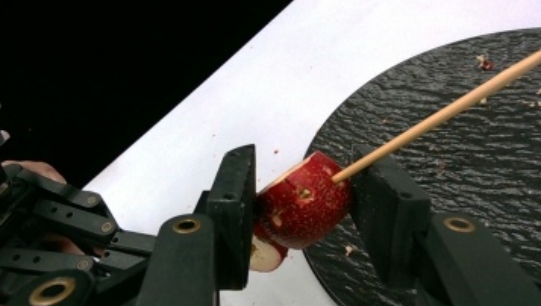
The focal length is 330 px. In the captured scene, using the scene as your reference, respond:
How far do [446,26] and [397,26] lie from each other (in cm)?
5.2

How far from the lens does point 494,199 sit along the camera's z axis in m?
0.162

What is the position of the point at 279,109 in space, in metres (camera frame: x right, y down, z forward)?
(0.010, -0.045, 0.347)

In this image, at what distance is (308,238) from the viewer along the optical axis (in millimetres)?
92

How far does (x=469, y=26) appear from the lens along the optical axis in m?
0.273

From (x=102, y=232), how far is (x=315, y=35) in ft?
1.137

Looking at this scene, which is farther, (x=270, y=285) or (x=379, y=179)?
(x=270, y=285)

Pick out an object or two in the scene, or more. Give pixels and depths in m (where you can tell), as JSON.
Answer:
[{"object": "skewer", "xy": [473, 94]}, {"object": "plate", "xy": [503, 171], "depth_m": 0.169}]

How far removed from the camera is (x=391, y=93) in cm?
24.2

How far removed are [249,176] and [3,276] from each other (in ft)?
0.473

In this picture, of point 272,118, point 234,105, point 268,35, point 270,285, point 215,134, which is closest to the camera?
point 270,285

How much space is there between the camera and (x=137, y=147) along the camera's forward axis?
499 mm

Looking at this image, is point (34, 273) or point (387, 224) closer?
point (387, 224)

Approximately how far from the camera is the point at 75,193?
0.187 meters

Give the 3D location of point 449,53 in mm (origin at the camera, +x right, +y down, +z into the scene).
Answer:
(128, -71, 232)

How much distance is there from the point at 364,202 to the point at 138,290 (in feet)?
0.196

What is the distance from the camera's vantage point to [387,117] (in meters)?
0.234

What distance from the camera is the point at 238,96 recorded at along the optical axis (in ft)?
1.395
